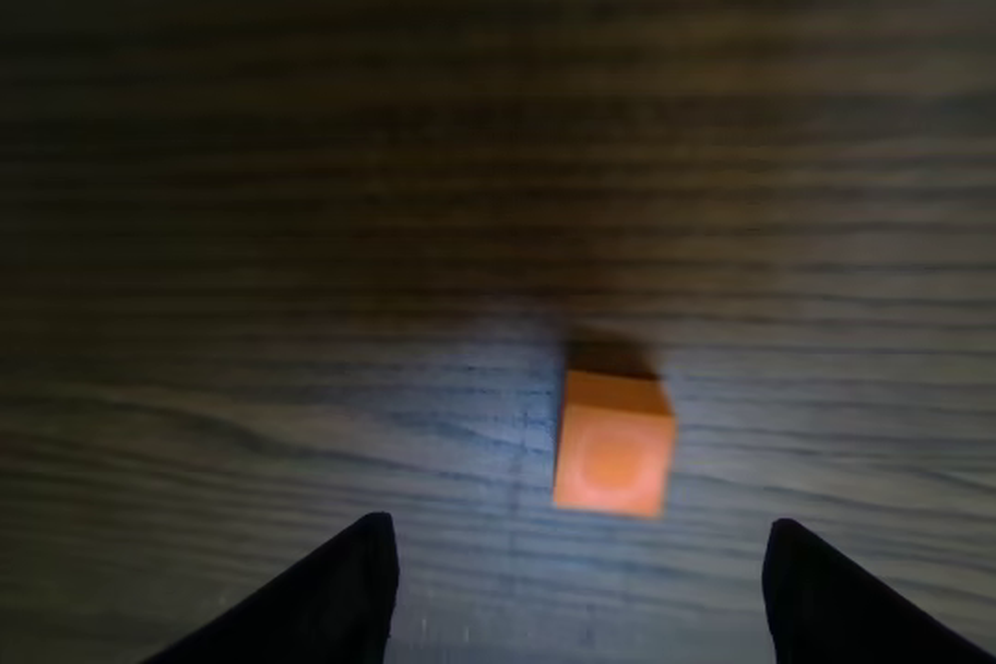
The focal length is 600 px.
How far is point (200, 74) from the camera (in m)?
0.138
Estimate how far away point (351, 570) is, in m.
0.083
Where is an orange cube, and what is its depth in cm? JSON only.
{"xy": [616, 439], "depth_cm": 13.3}
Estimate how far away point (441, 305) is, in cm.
15.2
